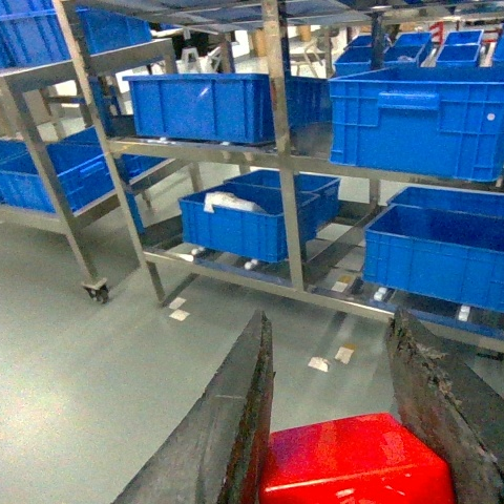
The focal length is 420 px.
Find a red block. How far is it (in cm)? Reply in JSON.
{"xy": [356, 462], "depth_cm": 7.2}
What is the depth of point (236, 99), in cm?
111.1
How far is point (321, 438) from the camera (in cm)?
8.1
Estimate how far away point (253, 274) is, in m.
1.366
